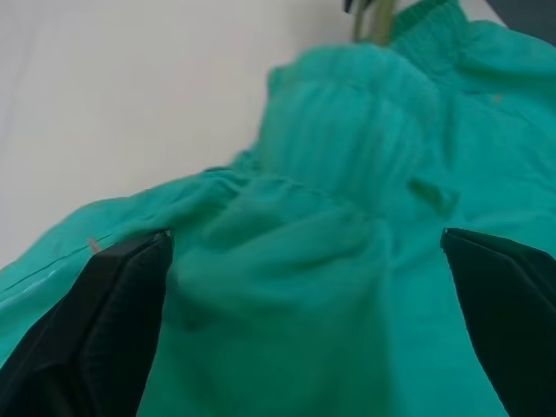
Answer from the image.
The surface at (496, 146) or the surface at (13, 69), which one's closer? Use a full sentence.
Between the surface at (13, 69) and the surface at (496, 146), the lens is nearest to the surface at (496, 146).
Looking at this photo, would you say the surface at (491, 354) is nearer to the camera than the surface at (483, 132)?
yes
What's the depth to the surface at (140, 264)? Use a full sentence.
Relative to the camera, the surface at (140, 264) sits at a depth of 8.0 centimetres.
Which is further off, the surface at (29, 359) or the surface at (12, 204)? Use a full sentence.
Seen from the camera, of the surface at (29, 359) and the surface at (12, 204) the further one is the surface at (12, 204).
